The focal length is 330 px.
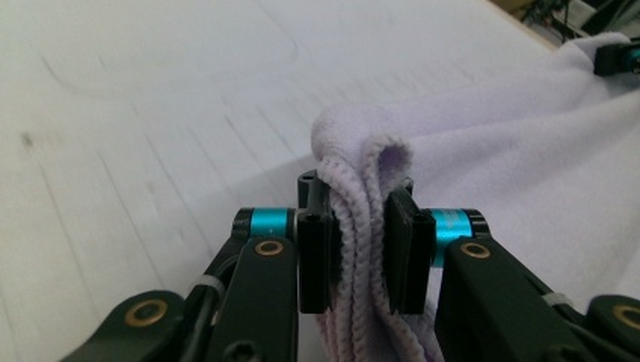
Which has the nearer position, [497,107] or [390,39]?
[497,107]

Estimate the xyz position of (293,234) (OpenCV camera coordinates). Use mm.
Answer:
(-6, 14, 83)

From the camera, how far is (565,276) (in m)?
0.158

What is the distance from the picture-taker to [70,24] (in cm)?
17.7

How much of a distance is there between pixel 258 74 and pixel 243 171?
76 millimetres

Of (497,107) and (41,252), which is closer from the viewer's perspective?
(41,252)

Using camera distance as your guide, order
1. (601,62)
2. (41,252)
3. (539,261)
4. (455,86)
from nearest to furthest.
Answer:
(41,252)
(539,261)
(455,86)
(601,62)

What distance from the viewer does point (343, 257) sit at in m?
0.089

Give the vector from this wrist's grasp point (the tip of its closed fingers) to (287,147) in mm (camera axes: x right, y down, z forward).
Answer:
(-27, -23, 55)

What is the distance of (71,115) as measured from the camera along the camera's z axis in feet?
0.468

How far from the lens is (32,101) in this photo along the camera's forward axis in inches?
5.56

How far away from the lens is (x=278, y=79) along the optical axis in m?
0.201

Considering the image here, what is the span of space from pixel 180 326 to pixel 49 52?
0.177 metres

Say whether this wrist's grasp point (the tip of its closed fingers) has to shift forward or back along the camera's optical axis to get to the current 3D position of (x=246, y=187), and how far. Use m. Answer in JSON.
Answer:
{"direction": "forward", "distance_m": 0.033}

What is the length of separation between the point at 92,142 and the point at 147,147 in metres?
0.021

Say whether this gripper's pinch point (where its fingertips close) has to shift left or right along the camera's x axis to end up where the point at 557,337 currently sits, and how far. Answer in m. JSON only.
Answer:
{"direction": "right", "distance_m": 0.026}

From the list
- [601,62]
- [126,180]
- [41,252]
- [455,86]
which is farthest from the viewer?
[601,62]

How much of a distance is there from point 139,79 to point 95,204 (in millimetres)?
76

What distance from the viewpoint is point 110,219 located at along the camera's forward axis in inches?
4.74

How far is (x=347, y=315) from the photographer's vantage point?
8.9 cm

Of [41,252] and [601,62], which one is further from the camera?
[601,62]

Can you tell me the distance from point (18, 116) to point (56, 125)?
14 millimetres

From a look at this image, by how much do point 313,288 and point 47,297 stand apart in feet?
0.281

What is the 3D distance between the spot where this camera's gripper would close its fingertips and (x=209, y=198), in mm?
62

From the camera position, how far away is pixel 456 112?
208 mm

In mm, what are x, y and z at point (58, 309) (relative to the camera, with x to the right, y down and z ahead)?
(-80, 40, 99)

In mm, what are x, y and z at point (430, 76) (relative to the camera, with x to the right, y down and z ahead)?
(90, -84, 263)
